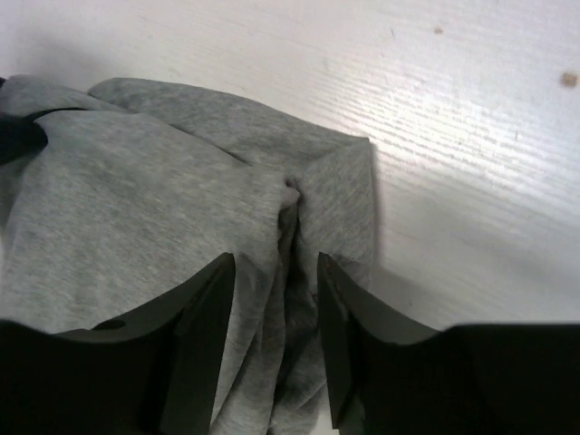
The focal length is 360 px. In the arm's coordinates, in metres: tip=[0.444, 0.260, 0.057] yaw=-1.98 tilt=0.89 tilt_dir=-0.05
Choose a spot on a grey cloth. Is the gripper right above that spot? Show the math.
Grey cloth: pixel (164, 178)
Spot straight below the gripper: (277, 261)
Offset right in the picture ≈ -0.057 m
Offset up in the picture ≈ 0.036 m
Picture right, in the arm's axes = (cos(yaw), sin(yaw)) = (cos(-1.98), sin(-1.98)) = (-0.398, -0.917)
Picture up, in the arm's axes = (-sin(yaw), cos(yaw)) = (0.917, -0.398)
Move = offset right * picture right + offset up * picture up = -0.057 * (-0.398, -0.917) + 0.036 * (0.917, -0.398) = (0.056, 0.038) m
New position = tip + move = (0.444, 0.260) + (0.056, 0.038) = (0.500, 0.298) m
Length of the move = sqrt(0.056^2 + 0.038^2) = 0.068 m
Lined up (within 0.02 m)? 0.068 >= 0.02, so no
